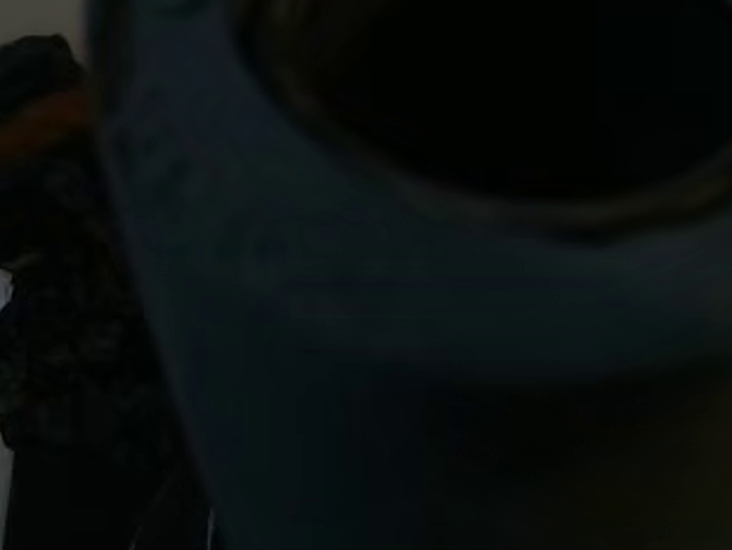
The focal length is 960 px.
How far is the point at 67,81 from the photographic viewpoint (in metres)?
0.74

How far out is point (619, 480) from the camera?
0.146 feet

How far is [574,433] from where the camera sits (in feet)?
0.14

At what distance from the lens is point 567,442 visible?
0.04 m

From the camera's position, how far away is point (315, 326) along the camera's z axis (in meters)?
0.04

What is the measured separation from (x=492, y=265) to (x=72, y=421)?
0.76 meters

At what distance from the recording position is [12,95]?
740mm

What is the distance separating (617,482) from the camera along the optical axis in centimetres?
4.5

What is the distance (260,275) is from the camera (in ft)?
0.13

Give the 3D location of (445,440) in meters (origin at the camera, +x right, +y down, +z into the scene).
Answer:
(0.003, 0.007, 0.042)

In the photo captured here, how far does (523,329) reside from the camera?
0.04 meters

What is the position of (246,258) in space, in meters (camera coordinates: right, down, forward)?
(-0.005, -0.001, 0.041)

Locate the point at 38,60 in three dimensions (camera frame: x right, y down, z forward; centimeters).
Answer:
(-25.8, -16.9, 73.3)
